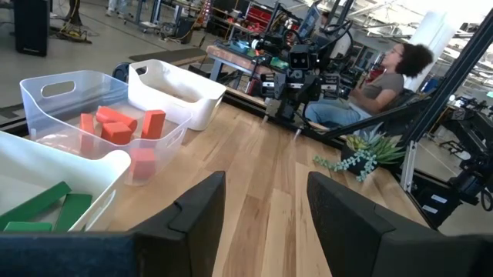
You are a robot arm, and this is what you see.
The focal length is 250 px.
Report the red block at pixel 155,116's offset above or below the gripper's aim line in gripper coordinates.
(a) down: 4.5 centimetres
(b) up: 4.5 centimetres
(a)
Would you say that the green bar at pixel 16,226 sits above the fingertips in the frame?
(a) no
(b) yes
(a)
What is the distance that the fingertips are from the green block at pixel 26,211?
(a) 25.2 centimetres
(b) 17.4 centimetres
(a)
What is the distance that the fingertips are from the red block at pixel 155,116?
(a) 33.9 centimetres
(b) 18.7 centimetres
(a)
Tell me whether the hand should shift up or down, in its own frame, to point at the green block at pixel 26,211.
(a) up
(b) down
(b)
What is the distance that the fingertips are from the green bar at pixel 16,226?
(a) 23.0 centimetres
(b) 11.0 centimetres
(a)
